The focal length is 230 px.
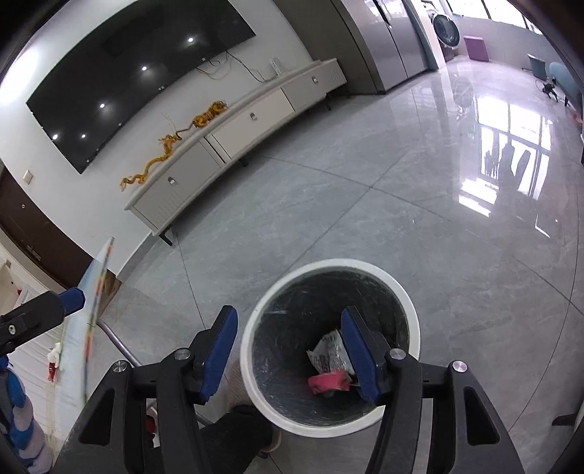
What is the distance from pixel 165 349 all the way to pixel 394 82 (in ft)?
7.263

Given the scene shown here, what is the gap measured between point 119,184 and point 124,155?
0.685 feet

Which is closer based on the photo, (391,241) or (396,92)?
(391,241)

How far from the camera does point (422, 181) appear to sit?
2.217ft

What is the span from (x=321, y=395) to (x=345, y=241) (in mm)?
475

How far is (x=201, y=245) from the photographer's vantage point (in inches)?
43.64

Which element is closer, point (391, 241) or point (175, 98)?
point (391, 241)

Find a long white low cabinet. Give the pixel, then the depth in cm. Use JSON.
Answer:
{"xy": [234, 135], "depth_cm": 121.6}

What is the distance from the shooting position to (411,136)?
847 mm

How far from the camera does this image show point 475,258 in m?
0.444

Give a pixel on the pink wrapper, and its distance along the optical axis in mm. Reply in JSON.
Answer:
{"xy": [329, 383], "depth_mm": 327}

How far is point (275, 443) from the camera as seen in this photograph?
393mm

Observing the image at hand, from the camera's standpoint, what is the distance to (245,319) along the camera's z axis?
699 mm

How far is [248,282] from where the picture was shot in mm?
789

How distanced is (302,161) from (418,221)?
730 mm

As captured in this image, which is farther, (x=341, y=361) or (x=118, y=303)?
(x=118, y=303)

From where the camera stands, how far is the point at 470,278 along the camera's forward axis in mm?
427

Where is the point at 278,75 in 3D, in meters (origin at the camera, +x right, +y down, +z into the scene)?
(-0.076, -1.395, 1.339)

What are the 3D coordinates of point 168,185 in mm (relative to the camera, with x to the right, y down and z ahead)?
(-703, -404, 1146)

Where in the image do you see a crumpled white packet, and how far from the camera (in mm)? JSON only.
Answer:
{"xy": [329, 352], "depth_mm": 388}
